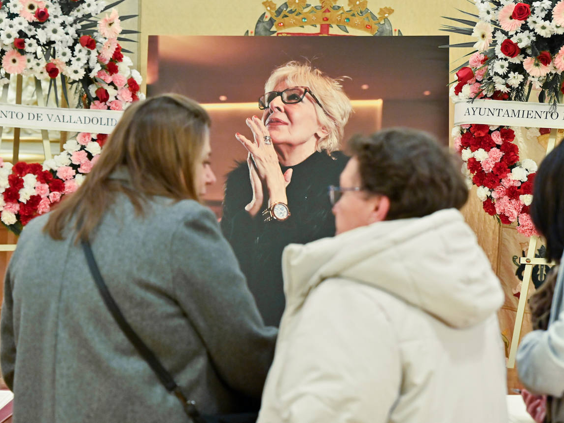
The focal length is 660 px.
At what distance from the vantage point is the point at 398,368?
121 cm

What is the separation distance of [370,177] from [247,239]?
11.4ft

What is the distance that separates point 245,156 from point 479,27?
1.84 meters

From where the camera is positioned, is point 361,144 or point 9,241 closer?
point 361,144

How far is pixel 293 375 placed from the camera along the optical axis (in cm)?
122

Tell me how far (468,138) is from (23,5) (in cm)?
295

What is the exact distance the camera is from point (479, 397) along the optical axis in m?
1.32

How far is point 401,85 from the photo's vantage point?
15.9 feet

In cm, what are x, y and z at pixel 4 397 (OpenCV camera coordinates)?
(-100, 67, 241)

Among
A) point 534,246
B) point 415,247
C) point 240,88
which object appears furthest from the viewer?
point 240,88

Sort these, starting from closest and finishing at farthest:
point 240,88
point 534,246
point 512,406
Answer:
point 512,406
point 534,246
point 240,88

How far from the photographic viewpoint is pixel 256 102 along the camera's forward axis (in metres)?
4.92

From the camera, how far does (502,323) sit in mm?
5231

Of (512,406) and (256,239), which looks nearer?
(512,406)

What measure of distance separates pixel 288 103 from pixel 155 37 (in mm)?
1085

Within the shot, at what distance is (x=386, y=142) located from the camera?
1337 mm

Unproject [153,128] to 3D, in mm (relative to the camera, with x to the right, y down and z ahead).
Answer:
(-300, -194, 1550)

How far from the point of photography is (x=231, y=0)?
5.45 m

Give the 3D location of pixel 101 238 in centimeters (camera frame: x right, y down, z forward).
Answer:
(-40, 6, 147)

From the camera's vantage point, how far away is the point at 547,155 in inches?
66.4

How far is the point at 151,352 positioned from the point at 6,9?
11.3 feet

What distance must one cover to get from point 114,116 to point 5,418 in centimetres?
262

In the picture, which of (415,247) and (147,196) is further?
(147,196)
